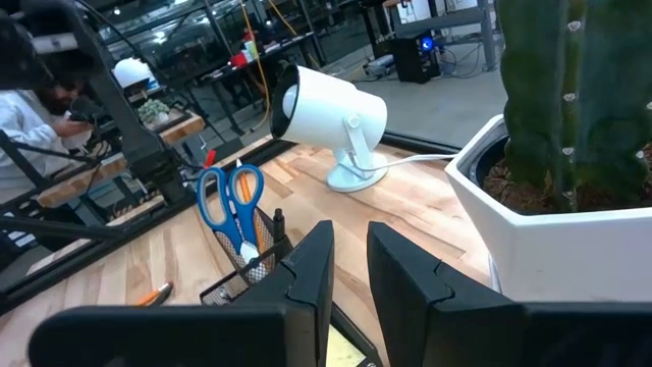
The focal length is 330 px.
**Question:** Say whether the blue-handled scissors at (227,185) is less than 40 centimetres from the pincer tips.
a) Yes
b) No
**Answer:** a

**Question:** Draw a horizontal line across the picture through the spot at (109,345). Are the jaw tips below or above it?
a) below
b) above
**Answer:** b

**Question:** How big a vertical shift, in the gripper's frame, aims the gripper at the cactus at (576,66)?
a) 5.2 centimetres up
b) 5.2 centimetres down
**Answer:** a

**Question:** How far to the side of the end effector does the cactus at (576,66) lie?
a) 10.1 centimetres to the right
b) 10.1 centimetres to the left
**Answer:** a

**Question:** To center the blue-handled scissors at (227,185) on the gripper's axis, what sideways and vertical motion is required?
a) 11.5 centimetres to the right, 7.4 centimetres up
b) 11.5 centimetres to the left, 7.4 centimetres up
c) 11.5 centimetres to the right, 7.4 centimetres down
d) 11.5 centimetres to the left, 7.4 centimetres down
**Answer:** d

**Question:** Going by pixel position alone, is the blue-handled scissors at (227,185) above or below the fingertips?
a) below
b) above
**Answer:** b

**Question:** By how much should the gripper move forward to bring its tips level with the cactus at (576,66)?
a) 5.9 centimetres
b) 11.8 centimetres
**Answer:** a

